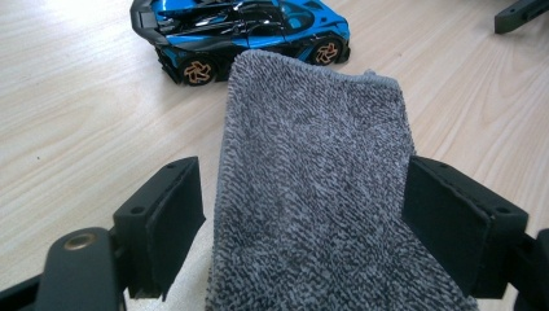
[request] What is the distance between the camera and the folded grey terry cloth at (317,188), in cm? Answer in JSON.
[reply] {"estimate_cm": 12.1}
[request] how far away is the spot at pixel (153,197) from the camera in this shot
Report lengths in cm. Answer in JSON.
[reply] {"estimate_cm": 6.8}
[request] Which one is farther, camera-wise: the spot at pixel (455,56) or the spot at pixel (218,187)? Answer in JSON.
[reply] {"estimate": "spot at pixel (455,56)"}
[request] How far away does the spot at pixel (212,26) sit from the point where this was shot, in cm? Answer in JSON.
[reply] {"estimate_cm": 17.9}
